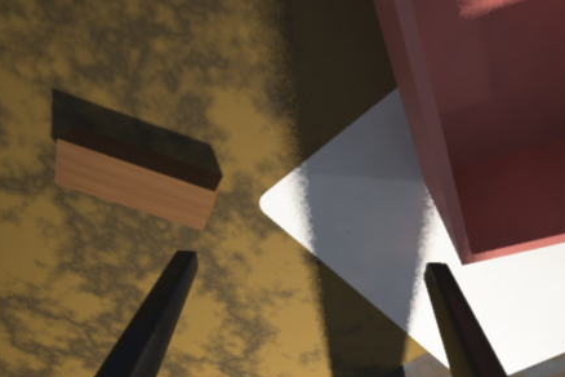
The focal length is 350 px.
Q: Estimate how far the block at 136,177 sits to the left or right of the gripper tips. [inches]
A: left 3.9 inches
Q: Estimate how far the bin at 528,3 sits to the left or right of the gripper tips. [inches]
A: right 3.8 inches
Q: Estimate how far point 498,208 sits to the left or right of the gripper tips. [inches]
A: right 3.4 inches
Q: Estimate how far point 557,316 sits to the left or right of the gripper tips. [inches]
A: right 7.0 inches
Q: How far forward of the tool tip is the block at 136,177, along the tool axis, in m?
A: 0.071 metres
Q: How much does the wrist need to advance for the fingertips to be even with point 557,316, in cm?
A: 8.4 centimetres
